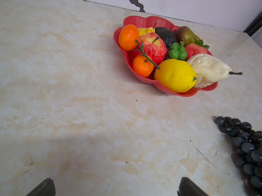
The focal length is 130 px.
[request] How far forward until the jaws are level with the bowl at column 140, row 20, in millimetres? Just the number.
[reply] 347
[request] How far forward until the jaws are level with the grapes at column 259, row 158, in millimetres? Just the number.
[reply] 108
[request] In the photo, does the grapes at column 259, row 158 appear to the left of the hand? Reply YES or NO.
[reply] NO
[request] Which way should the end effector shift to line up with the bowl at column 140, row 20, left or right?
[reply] right
